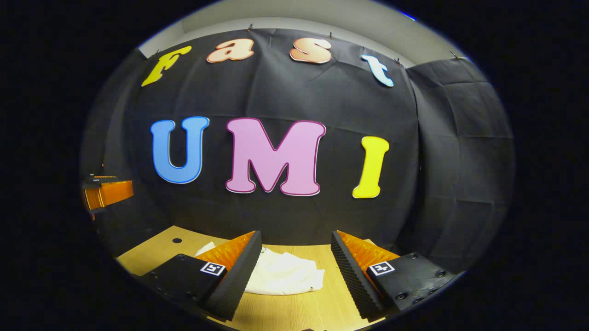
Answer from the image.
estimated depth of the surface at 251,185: 21.0 inches
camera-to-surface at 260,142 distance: 19.9 inches
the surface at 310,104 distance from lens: 20.9 inches
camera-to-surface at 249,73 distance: 19.0 inches
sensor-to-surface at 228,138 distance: 19.8 inches
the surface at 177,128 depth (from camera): 17.6 inches
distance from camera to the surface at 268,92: 19.8 inches
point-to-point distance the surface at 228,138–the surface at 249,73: 13.5 inches
